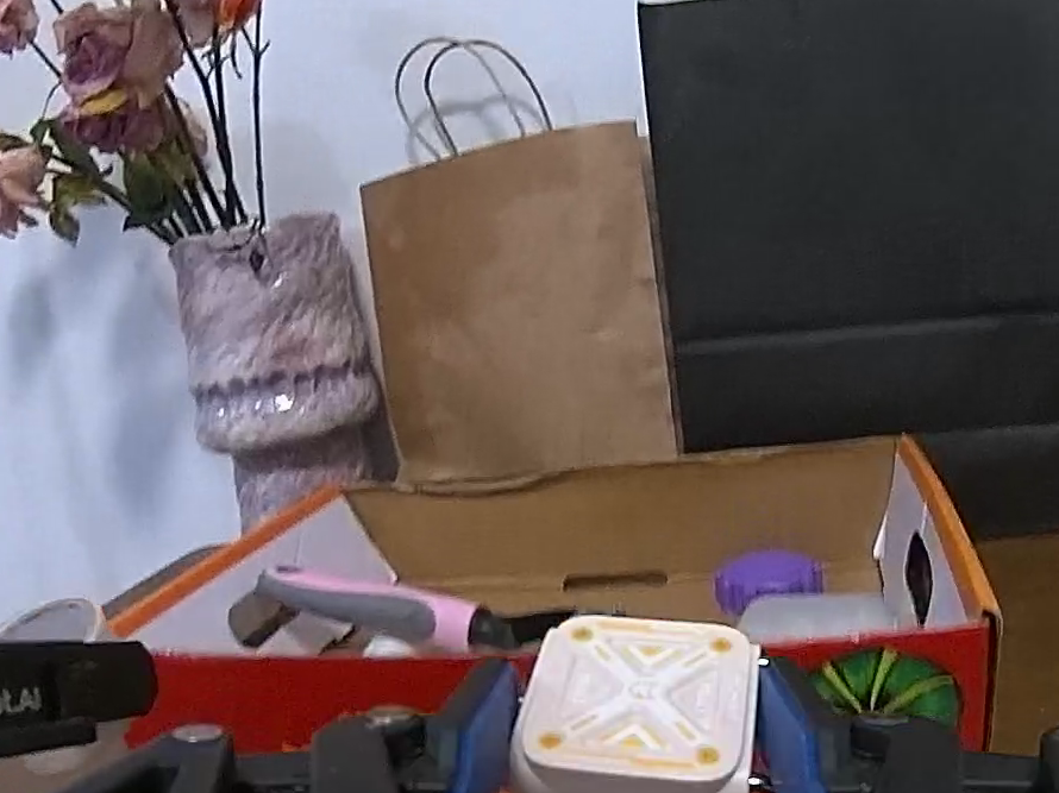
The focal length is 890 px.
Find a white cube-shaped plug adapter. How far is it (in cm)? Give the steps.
Position in the image: (632, 750)
Edges: (513, 736), (752, 754)
Apparent span = √((752 − 513)² + (754 − 736)²) = 240 px
Actual span ≈ 3.4 cm
Depth = focal length × actual span ÷ apparent span = 890 × 3.4 ÷ 240 = 12.6 cm
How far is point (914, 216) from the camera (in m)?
0.45
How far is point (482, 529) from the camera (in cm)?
49.7
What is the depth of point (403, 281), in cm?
57.7
